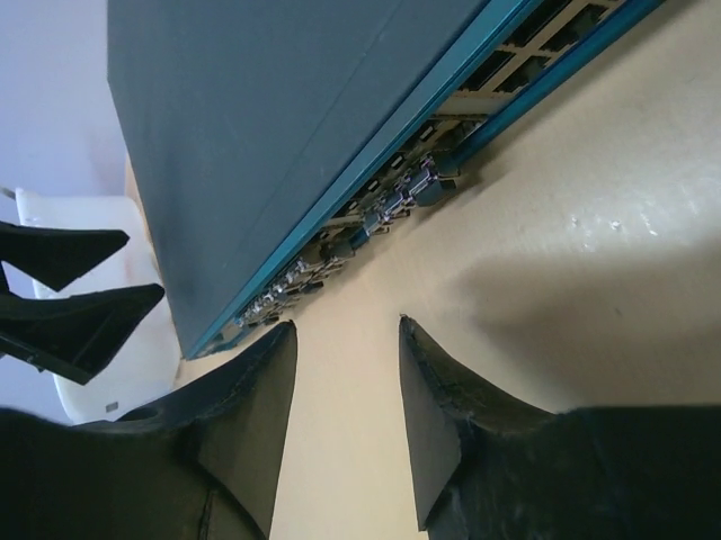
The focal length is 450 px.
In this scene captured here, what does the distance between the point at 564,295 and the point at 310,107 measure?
0.095 m

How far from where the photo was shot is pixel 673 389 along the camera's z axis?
0.103 meters

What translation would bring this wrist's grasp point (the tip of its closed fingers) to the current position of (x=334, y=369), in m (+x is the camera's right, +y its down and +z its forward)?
(-0.011, 0.034, 0.097)

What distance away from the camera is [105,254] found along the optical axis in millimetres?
401

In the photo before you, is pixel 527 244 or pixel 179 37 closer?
pixel 527 244

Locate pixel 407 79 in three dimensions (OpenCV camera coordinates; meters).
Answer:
(0.010, -0.044, 0.101)

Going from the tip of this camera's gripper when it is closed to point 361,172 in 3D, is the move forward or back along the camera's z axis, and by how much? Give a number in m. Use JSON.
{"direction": "back", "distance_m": 0.022}

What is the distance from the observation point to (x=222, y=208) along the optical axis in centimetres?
23.2

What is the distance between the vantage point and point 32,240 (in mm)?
356

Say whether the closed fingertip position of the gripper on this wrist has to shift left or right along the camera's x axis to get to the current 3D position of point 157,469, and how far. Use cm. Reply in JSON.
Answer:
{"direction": "left", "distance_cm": 1.8}

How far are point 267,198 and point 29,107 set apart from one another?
1.915 ft

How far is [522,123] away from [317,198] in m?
0.066

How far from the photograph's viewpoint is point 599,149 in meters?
0.106

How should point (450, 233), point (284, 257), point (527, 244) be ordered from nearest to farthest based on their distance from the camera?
point (527, 244), point (450, 233), point (284, 257)

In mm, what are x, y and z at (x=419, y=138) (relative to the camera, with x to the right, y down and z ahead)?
(15, -36, 120)

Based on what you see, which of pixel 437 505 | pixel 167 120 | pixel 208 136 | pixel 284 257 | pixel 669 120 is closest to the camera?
pixel 437 505

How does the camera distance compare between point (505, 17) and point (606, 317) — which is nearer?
point (505, 17)

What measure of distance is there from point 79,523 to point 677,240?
11.4 centimetres

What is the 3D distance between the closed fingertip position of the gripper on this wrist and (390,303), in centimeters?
4.5

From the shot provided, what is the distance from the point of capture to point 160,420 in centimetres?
7.0

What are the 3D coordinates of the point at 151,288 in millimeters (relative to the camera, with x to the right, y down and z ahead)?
(-164, 12, 343)

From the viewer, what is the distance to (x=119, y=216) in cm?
63.7

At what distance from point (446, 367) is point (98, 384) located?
1.964ft

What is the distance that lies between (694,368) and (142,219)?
0.694 m

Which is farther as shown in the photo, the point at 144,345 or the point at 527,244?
the point at 144,345

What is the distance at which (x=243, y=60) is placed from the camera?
6.94 inches

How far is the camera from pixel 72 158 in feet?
2.282
